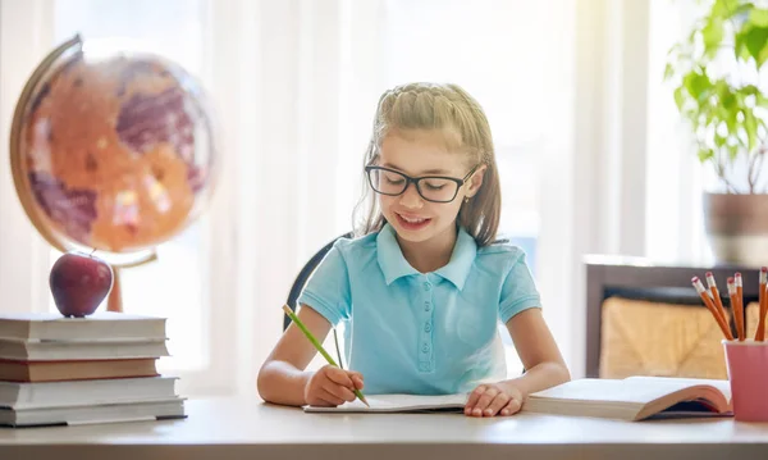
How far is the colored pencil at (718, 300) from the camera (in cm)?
225.0
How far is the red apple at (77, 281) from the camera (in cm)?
216.9
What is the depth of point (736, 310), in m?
2.24
